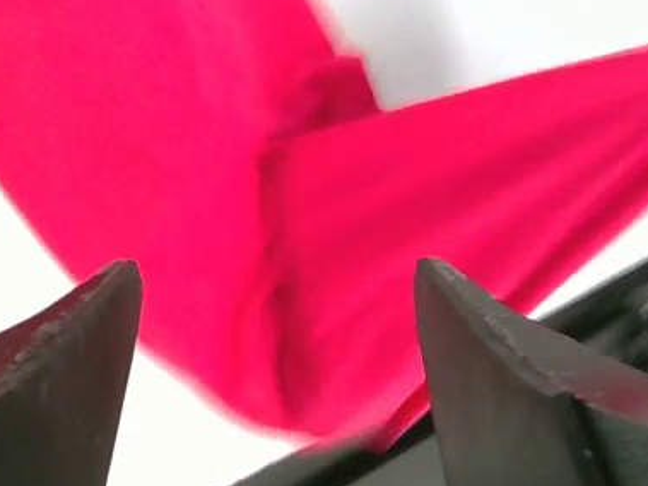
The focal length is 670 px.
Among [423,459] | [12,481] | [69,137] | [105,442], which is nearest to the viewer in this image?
[12,481]

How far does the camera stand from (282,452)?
15.67 inches

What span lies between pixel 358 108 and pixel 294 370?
15.4 centimetres

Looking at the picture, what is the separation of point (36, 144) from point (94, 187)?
0.03m

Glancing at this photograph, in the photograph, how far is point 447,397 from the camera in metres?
0.13

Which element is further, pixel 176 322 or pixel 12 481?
pixel 176 322

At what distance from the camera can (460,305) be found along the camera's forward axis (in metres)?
0.12

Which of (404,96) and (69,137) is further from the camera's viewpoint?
(404,96)

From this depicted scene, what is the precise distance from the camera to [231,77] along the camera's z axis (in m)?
0.36

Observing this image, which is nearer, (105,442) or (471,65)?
(105,442)

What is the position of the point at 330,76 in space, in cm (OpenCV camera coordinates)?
(0.3, -9.8, 38.8)

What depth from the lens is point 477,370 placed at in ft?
0.36

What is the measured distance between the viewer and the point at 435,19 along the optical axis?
0.43 m

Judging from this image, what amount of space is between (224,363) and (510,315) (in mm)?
277

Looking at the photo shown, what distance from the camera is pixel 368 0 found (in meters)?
0.41

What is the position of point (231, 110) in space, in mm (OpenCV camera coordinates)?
(-51, -73, 361)

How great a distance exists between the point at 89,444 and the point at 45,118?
0.24 metres

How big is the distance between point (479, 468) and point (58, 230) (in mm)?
268

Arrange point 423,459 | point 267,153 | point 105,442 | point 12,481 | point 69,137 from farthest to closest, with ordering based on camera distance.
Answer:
1. point 423,459
2. point 267,153
3. point 69,137
4. point 105,442
5. point 12,481

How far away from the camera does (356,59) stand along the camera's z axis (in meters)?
0.40

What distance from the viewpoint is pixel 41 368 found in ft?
0.30

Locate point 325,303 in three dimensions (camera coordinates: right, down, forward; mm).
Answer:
(0, 31, 364)

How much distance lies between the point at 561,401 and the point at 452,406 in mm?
49
